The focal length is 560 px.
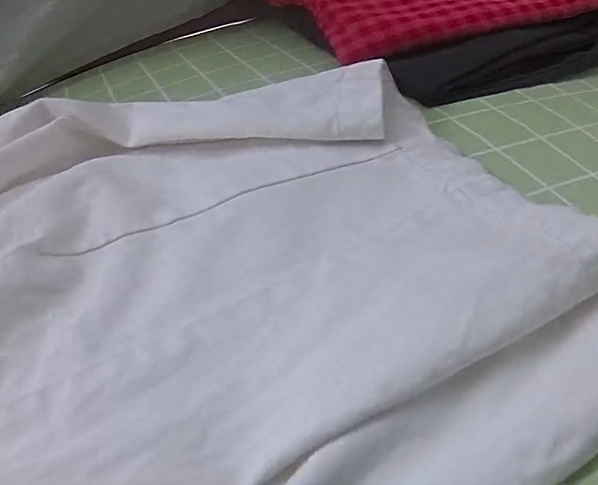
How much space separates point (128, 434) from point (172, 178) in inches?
6.56

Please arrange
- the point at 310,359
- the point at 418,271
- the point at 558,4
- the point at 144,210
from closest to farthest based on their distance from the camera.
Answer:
1. the point at 310,359
2. the point at 418,271
3. the point at 144,210
4. the point at 558,4

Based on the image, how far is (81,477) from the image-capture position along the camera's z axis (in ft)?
0.481

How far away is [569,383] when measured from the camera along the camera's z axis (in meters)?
0.158

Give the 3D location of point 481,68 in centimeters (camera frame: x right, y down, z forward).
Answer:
(13.0, -13.1, 37.8)

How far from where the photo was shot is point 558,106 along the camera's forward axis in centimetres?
36.9

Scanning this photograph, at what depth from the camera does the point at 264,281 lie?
233mm

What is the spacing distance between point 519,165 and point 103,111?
250 millimetres

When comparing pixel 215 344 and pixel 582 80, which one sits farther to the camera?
pixel 582 80

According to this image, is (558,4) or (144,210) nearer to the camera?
(144,210)

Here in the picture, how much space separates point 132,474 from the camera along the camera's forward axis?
0.482ft

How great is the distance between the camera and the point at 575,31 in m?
0.410

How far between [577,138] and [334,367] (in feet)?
0.842

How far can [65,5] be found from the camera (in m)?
0.460

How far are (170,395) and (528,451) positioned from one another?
0.389 feet

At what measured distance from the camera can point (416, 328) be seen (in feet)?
0.586

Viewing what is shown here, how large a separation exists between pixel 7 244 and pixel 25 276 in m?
0.029

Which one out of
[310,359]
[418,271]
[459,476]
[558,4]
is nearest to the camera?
[459,476]

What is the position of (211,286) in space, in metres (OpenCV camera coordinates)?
(-0.037, 0.018, 0.232)

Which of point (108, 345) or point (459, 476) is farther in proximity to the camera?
point (108, 345)

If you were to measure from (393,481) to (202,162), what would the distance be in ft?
0.702

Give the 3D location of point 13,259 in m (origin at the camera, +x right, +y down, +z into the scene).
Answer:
(-0.136, 0.003, 0.245)

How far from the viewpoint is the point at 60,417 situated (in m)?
0.167
